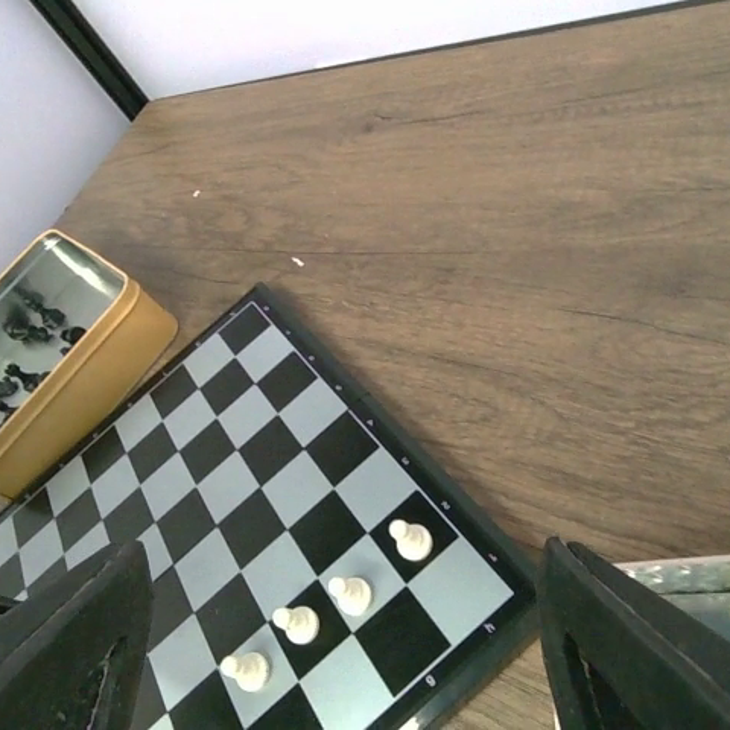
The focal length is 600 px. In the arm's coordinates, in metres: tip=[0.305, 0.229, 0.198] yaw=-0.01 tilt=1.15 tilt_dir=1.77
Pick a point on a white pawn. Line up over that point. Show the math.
White pawn: at (250, 669)
Spot straight below the gripper: (546, 720)
Gap right in the image ≈ -0.120 m
Gap up in the image ≈ 0.023 m
Image right, in the arm's axes = (cos(yaw), sin(yaw)) = (cos(-0.01), sin(-0.01)) = (1.000, -0.010)
Image up, in the arm's axes = (-sin(yaw), cos(yaw)) = (0.010, 1.000)
Move = gap right * image right + gap up * image up = -0.120 * (1.000, -0.010) + 0.023 * (0.010, 1.000) = (-0.120, 0.024) m
Goal = tip + move = (0.305, 0.229) + (-0.120, 0.024) = (0.185, 0.253) m
Distance to move = sqrt((-0.120)^2 + 0.024^2) = 0.122 m
Lined up before moving (within 0.02 m)? 0.122 >= 0.02, so no
